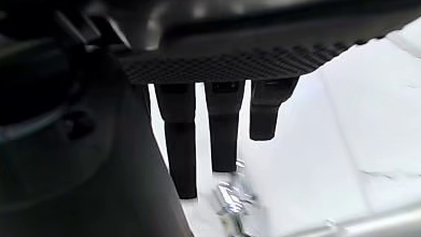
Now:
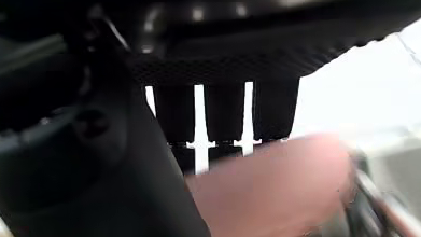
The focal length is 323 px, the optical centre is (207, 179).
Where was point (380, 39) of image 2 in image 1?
on the gripper
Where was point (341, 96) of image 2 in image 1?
out of view
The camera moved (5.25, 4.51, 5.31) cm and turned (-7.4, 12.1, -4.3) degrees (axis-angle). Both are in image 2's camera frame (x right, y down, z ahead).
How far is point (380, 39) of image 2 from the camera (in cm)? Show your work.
Match in image 1: it moves with the camera, so can't triangulate
Depth ≈ 6.5 cm
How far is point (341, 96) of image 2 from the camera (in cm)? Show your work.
Match in image 1: out of view, so can't triangulate
Depth ≈ 36.1 cm
